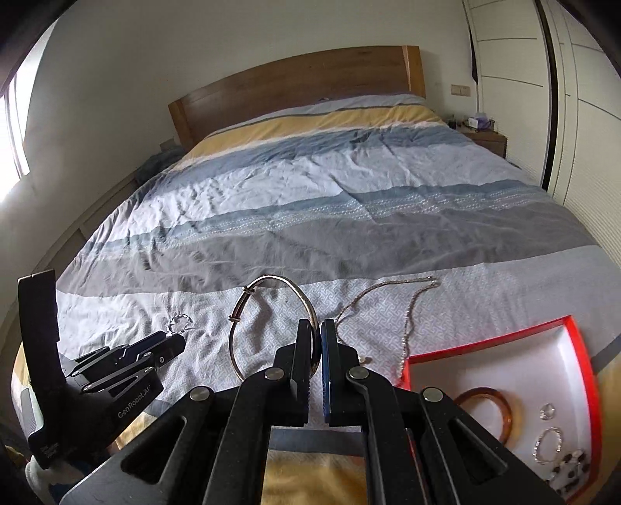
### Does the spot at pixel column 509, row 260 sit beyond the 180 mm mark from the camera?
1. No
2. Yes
2

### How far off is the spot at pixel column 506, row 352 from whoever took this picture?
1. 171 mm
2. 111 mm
1

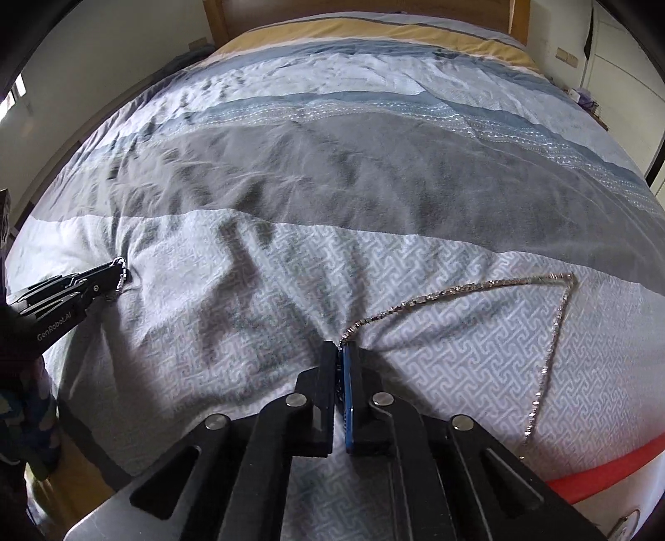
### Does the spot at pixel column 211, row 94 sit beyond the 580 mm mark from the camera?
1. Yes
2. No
2

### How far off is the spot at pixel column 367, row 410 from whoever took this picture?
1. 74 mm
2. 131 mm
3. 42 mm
1

